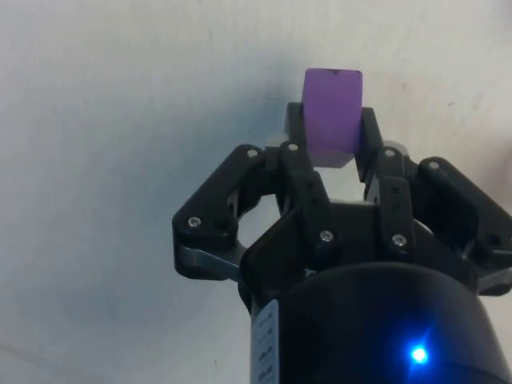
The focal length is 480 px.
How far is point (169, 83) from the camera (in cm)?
31.8
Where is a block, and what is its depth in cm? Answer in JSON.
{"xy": [332, 118], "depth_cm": 20.9}
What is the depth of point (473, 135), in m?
0.332
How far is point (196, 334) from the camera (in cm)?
44.8
